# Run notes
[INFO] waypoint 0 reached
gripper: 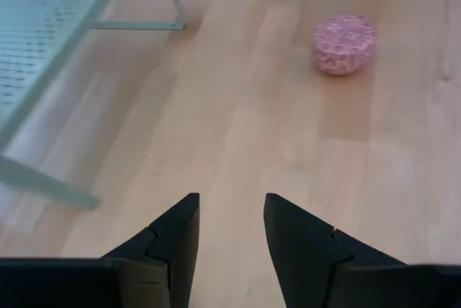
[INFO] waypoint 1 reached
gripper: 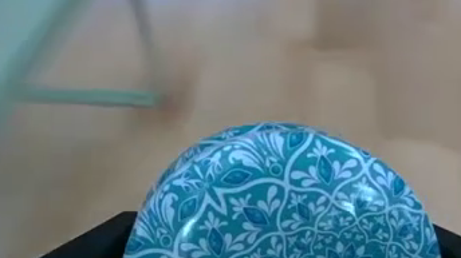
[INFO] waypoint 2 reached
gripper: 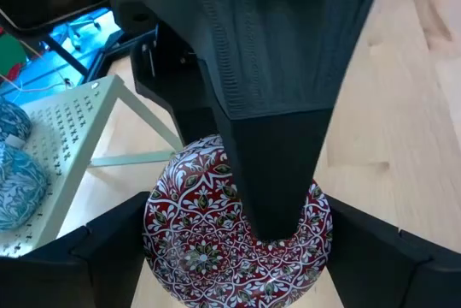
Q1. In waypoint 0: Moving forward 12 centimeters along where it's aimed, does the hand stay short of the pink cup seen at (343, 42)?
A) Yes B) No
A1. A) Yes

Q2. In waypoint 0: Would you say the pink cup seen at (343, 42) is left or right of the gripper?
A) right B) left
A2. A) right

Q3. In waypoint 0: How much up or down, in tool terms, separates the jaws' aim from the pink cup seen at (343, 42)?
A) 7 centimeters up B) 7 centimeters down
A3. A) 7 centimeters up

